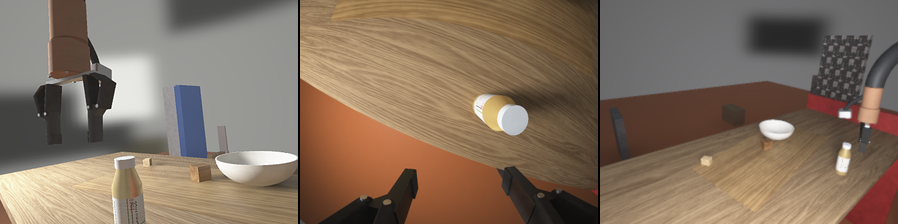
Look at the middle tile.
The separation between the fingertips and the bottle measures 72 millimetres.
